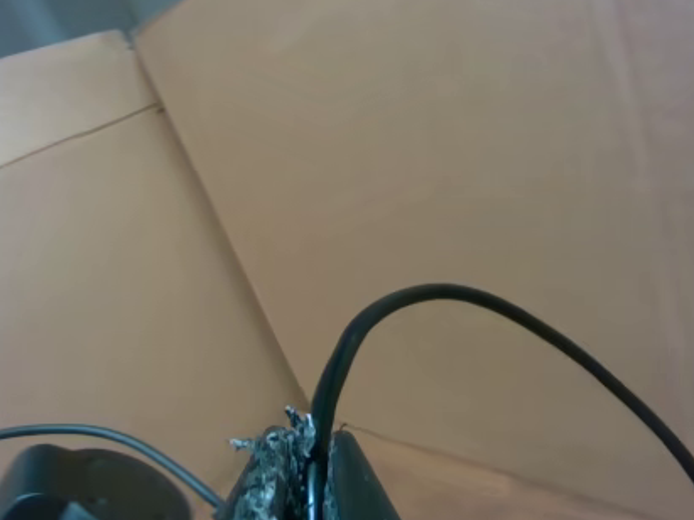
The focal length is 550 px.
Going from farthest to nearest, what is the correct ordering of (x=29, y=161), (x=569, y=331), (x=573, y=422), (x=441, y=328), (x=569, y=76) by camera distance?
(x=29, y=161) > (x=441, y=328) > (x=573, y=422) > (x=569, y=331) > (x=569, y=76)

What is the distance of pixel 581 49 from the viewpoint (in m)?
0.437

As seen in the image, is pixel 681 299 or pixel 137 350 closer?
pixel 681 299

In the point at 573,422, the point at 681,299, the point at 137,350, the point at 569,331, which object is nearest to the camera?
the point at 681,299

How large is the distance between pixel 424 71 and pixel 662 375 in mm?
380

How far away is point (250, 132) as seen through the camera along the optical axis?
2.513ft

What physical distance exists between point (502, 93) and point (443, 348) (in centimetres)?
36.3

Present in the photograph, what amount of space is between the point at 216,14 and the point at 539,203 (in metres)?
0.460

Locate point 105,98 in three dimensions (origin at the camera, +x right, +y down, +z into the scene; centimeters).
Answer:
(-40.7, -27.2, 89.9)

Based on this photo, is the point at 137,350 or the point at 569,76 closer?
the point at 569,76

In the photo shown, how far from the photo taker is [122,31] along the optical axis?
3.389ft

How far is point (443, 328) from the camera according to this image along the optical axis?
72.2 cm

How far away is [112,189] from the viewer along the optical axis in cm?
90.8

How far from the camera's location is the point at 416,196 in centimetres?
63.2

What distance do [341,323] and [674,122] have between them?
553 millimetres

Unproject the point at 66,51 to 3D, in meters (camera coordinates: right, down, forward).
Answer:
(-0.454, -0.338, 0.858)

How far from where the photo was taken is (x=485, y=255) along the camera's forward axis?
612mm

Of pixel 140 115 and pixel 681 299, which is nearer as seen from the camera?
pixel 681 299

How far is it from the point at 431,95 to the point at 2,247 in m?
0.670

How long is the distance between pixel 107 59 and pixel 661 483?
996 mm

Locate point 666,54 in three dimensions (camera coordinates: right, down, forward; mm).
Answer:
(231, -149, 404)

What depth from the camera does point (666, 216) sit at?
46.8cm

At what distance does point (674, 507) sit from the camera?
0.629 m
